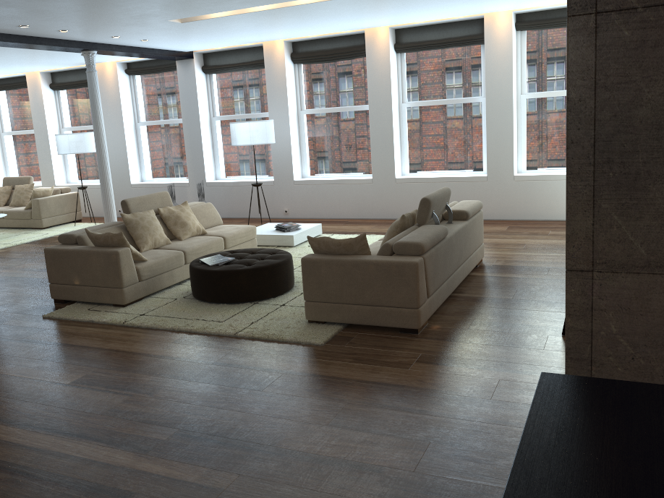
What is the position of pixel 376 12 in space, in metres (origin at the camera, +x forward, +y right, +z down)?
(8.29, 0.58, -3.07)

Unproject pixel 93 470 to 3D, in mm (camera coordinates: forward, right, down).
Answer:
(3306, -1231, 1146)

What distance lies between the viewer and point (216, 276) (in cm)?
606

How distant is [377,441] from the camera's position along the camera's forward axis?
3.43 meters

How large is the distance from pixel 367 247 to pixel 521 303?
150cm

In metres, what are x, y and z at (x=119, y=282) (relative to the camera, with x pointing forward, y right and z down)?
(6.17, -2.06, 0.33)

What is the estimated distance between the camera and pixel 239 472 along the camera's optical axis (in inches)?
126

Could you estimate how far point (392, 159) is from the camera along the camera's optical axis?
10.3m

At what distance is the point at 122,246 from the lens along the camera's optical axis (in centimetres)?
626

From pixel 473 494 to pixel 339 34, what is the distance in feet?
28.3

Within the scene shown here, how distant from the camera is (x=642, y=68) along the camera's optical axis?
2413mm

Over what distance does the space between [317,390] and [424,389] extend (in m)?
0.67

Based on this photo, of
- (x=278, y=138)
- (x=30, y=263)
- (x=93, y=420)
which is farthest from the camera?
(x=278, y=138)

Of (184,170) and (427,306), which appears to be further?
(184,170)

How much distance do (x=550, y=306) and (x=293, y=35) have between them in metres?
6.32

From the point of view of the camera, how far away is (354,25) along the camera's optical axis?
30.7 feet

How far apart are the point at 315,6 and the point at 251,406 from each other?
5252 mm

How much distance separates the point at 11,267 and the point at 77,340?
3.88 meters

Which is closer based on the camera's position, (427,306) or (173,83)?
(427,306)

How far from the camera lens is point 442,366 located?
14.3 ft

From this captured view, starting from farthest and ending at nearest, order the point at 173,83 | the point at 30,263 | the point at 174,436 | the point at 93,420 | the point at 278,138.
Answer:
the point at 173,83
the point at 278,138
the point at 30,263
the point at 93,420
the point at 174,436

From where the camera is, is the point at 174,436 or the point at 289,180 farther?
the point at 289,180

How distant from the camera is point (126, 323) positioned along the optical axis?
5.71 metres
